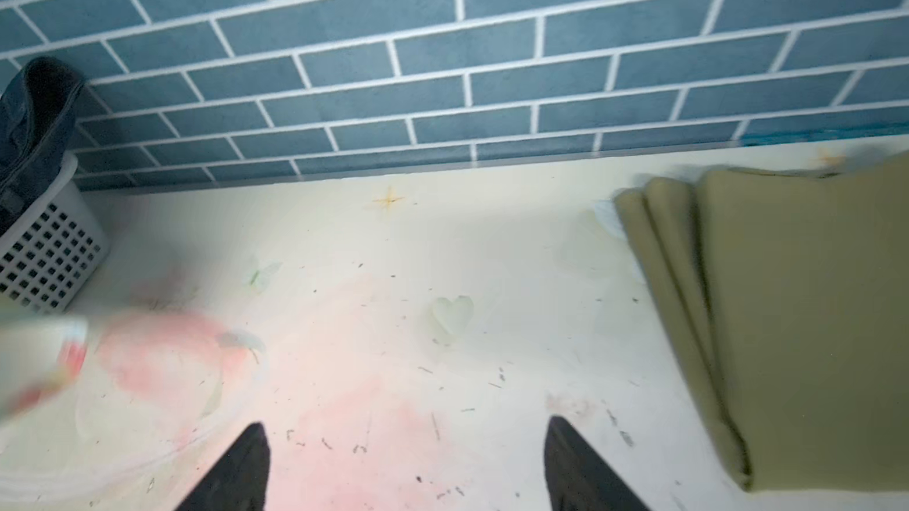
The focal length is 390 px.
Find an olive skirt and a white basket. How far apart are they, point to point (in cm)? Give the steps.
Olive skirt: at (822, 321), depth ≈ 24.4 cm
White basket: at (43, 249), depth ≈ 37.1 cm
Offset across the image ≈ 60.0 cm
Depth offset = 37.1 - 24.4 = 12.7 cm
Straight-line distance = √(offset across the image² + depth offset²) = √(60.0² + 12.7²) = 61.3 cm
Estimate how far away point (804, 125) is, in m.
0.363
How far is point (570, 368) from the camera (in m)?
0.279
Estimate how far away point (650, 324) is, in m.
0.287
